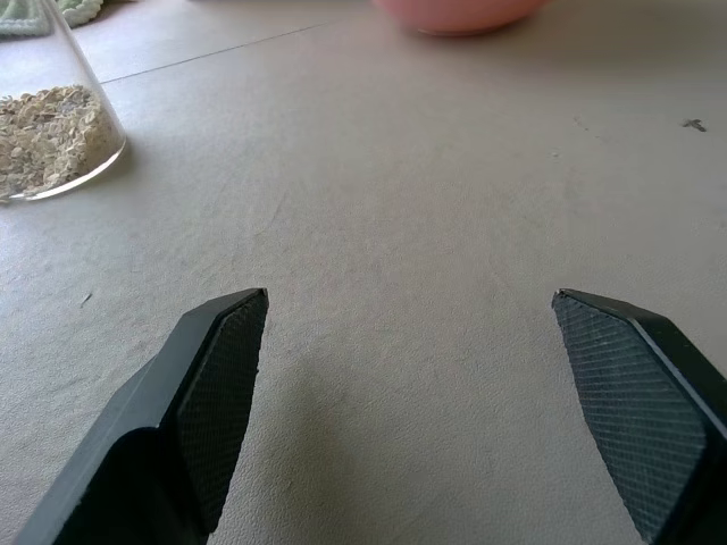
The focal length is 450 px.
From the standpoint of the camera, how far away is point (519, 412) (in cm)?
10.2

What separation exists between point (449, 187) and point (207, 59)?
0.20 meters

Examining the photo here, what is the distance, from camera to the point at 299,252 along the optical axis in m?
0.14

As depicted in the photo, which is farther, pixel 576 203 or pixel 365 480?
pixel 576 203

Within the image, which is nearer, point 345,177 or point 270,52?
point 345,177

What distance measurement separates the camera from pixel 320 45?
10.36 inches

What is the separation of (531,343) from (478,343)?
0.01 meters

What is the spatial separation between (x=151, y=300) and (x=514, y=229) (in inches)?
4.55

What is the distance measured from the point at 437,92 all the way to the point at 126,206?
14.4 centimetres

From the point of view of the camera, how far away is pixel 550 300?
0.12 m

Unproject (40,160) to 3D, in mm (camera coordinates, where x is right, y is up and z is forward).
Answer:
(-138, 50, 188)

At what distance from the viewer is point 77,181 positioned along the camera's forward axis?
19.0cm

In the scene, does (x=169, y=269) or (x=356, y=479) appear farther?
(x=169, y=269)

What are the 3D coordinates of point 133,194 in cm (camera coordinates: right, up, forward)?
(-9.3, 3.4, 18.1)

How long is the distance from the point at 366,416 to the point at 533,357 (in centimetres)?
4.4

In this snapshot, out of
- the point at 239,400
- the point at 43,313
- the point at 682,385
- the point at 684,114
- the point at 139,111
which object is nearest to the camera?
the point at 682,385

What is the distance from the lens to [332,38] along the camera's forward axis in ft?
0.88

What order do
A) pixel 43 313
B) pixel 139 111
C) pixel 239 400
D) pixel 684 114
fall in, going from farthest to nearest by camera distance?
pixel 139 111 → pixel 684 114 → pixel 43 313 → pixel 239 400

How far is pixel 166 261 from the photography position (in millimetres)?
150

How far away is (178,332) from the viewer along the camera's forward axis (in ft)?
0.25

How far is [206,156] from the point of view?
193 mm

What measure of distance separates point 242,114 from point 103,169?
6.8cm

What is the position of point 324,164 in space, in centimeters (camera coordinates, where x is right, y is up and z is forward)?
(-1.5, 4.5, 17.7)
